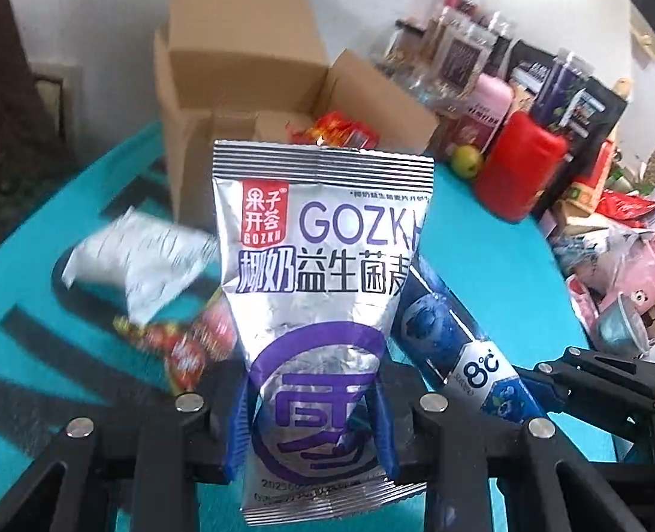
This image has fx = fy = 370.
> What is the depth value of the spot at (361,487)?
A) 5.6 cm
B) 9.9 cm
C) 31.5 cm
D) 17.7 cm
B
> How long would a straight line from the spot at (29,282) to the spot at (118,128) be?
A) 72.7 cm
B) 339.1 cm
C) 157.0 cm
A
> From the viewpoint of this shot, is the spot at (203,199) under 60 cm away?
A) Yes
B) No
A
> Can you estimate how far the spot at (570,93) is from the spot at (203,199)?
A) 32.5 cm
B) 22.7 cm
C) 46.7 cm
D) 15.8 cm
C
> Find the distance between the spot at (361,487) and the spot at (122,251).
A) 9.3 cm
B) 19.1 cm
B
